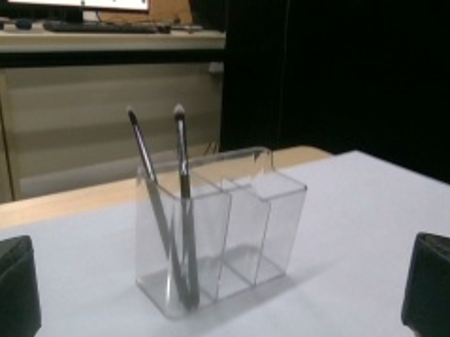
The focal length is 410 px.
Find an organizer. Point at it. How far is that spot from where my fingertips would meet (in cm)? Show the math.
Where the fingertips would meet: at (216, 252), depth: about 11.4 cm
Organizer: at (215, 236), depth: about 28.9 cm
Ahead = object depth - fingertip depth = 28.9 - 11.4 = 17.5 cm
Right of the fingertips: about 1.4 cm
Down from the fingertips: about 0.0 cm
Straight-line distance = sqrt(ahead^2 + right^2 + down^2) = sqrt(17.5^2 + 1.4^2 + 0.0^2) = 17.6 cm
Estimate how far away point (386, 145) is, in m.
1.197
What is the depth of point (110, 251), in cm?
38.2
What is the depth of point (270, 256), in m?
0.339
